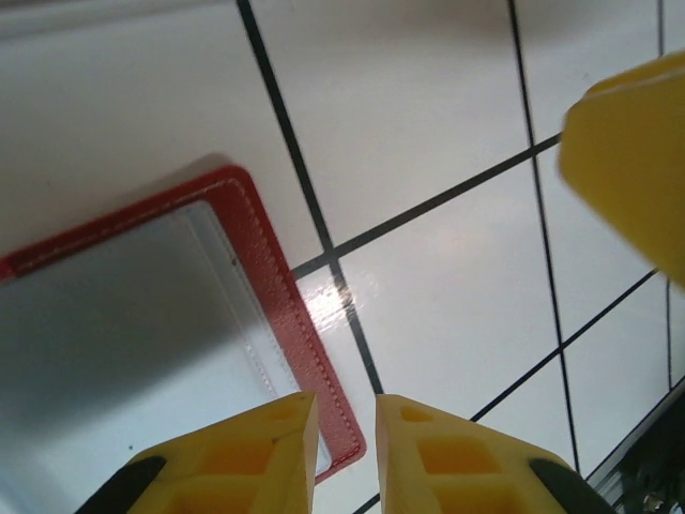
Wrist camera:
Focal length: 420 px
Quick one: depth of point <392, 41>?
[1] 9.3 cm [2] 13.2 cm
[2] 13.2 cm
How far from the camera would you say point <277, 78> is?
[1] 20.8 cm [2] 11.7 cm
[2] 11.7 cm
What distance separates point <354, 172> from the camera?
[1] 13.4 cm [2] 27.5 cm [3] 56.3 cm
[1] 13.4 cm
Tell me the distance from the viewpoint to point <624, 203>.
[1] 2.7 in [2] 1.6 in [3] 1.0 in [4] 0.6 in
[1] 2.7 in
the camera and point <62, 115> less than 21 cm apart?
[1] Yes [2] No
[1] Yes
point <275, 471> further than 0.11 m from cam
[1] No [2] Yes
[1] No
